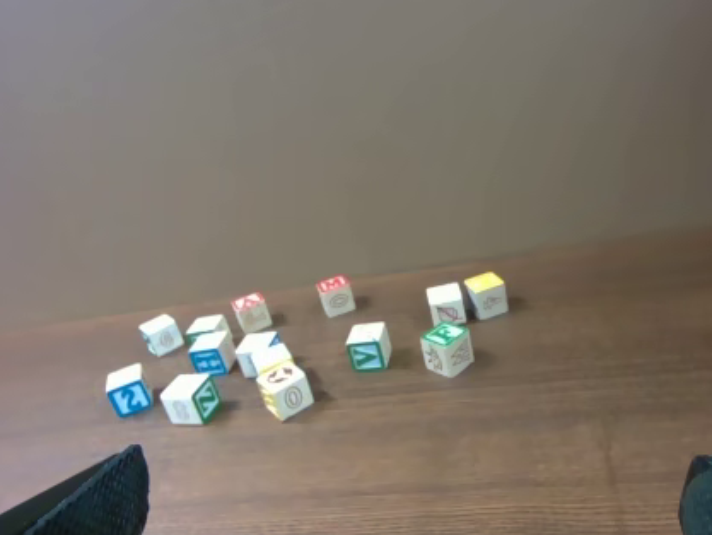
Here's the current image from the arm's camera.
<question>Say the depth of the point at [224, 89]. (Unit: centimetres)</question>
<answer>59.0 cm or so.</answer>
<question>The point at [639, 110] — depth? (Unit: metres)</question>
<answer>0.521 m or so.</answer>
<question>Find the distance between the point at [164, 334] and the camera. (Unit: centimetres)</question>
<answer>Approximately 59.2 cm.</answer>
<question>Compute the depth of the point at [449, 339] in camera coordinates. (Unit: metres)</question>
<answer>Approximately 0.427 m.</answer>
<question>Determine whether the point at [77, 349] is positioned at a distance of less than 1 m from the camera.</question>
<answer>yes</answer>
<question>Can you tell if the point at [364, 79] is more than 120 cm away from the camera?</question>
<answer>no</answer>
